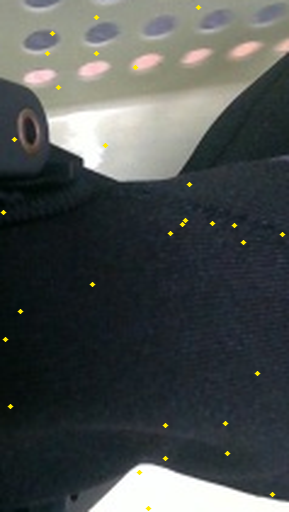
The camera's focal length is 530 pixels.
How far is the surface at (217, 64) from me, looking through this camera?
16.0 centimetres

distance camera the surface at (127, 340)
7.1 centimetres

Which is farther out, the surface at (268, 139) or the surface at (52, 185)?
the surface at (268, 139)

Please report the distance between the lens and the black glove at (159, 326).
7.2 centimetres

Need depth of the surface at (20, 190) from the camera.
8.0 centimetres

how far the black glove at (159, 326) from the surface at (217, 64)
11.1 centimetres

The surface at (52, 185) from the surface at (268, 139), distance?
7.7 centimetres

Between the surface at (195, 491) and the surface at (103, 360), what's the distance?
9.7 centimetres

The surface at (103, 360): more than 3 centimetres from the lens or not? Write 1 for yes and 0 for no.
1

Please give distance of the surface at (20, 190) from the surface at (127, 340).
2.8 centimetres

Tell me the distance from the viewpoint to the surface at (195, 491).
14.8 centimetres

